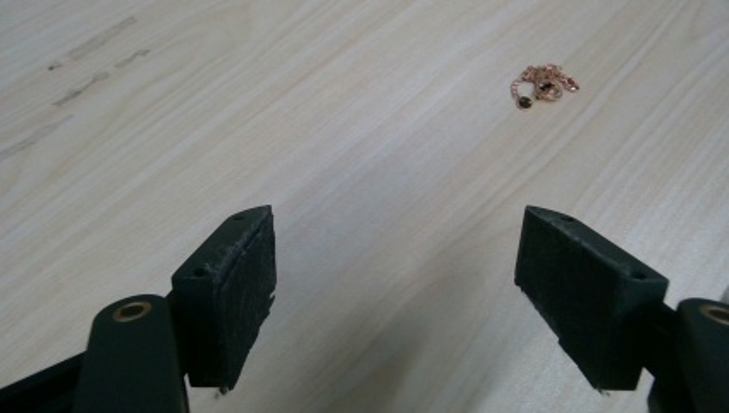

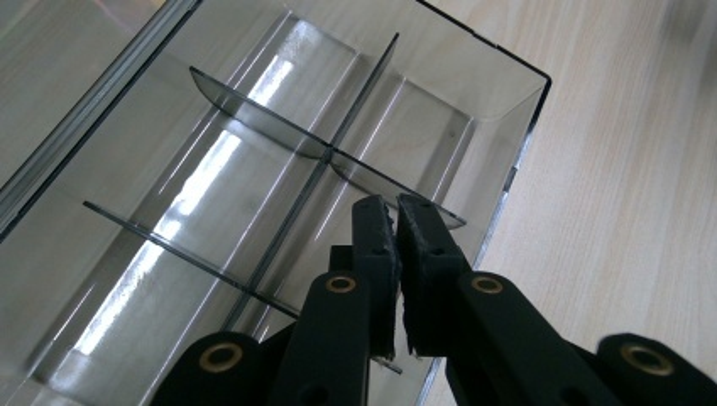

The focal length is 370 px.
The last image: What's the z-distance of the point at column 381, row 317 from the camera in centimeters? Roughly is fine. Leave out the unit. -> 8
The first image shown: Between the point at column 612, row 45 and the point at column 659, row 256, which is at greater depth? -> point at column 612, row 45
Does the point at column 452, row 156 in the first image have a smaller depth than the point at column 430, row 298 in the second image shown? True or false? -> False
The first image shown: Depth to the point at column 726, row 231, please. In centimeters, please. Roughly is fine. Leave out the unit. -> 14
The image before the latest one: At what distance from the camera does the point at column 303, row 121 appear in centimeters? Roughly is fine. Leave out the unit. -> 17
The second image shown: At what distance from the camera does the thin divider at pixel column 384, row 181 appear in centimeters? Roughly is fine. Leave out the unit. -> 15
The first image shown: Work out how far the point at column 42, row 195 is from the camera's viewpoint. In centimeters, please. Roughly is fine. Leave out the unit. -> 16
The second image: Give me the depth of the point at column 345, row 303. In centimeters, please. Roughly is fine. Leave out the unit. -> 7
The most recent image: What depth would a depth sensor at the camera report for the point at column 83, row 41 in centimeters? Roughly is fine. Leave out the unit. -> 16
